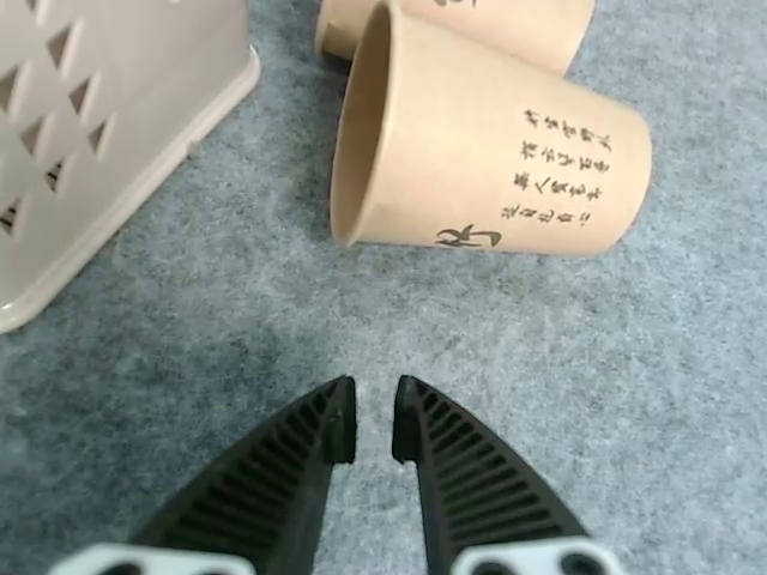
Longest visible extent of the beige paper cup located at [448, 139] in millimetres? 103
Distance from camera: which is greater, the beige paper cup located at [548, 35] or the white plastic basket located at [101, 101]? beige paper cup
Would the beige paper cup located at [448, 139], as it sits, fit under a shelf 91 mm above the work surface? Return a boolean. True
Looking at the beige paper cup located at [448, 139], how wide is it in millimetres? 56
